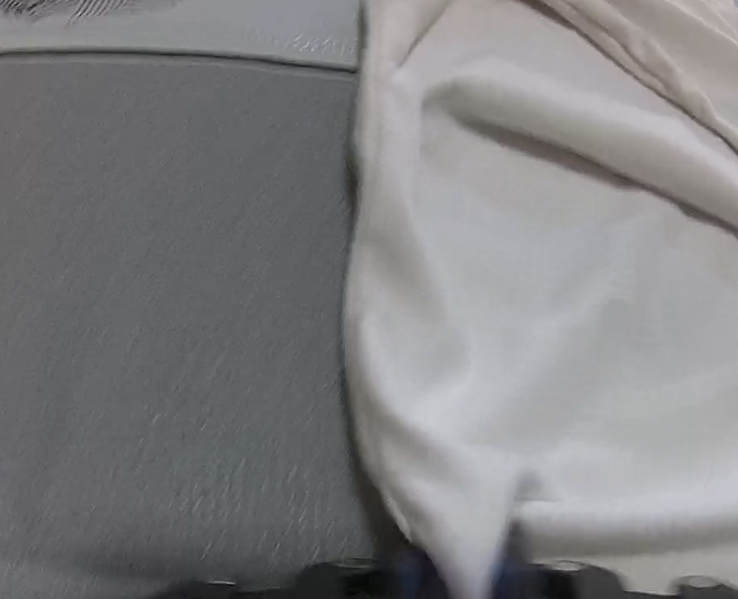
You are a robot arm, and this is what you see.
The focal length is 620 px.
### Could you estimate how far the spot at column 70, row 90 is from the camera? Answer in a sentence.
Measured from the camera, the spot at column 70, row 90 is 9.1 inches away.

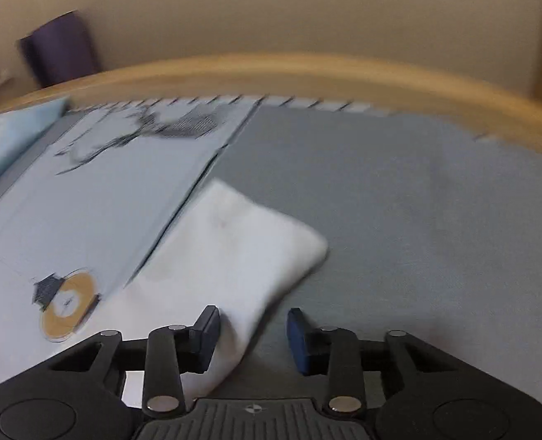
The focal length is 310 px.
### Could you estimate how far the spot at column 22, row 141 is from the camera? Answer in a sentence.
Measured from the camera, the spot at column 22, row 141 is 16.7 inches away.

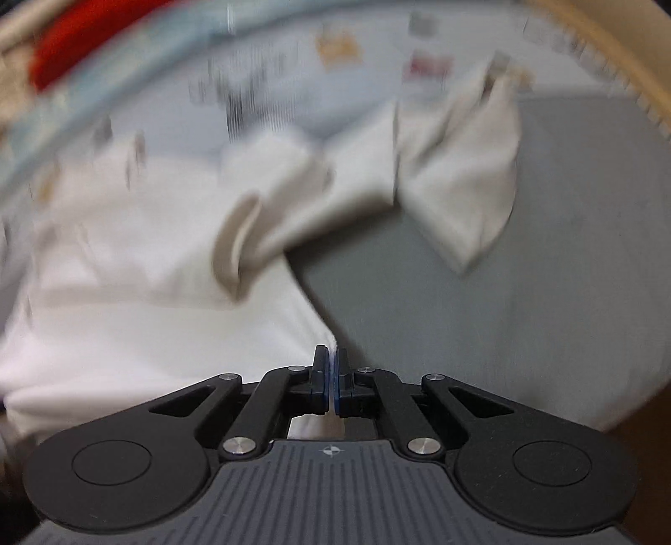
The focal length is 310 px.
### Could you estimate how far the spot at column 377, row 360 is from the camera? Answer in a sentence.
Measured from the camera, the spot at column 377, row 360 is 9.0 inches away.

